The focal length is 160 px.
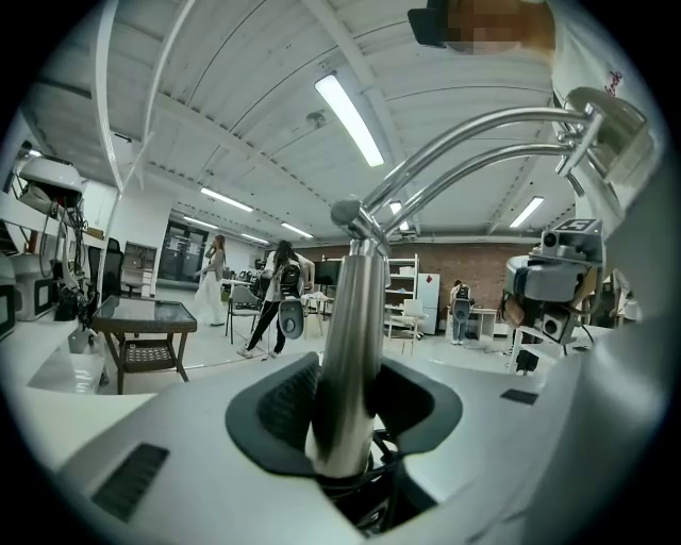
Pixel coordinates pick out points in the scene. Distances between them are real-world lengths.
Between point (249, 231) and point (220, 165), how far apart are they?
287.4 cm

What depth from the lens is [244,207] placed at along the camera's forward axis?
3170mm

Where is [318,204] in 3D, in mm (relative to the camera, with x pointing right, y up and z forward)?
(-461, 1495, 3516)

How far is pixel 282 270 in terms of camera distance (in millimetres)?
1693

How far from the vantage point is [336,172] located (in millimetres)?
2546

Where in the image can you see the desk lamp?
(478, 135)

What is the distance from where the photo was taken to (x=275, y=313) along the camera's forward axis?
5.547 feet

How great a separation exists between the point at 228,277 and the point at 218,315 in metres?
2.564

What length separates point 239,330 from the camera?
2.423m

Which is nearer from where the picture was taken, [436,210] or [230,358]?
[230,358]

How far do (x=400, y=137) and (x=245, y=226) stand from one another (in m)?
5.250

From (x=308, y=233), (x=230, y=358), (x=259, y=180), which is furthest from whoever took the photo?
(x=308, y=233)

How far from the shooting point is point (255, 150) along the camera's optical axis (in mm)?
2001

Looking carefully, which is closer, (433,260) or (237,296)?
(237,296)

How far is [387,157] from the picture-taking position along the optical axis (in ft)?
6.625

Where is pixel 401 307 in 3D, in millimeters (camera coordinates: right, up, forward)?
(1666, -987, 4030)

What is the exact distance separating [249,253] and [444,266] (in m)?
6.099

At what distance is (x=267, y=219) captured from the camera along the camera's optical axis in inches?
178.11
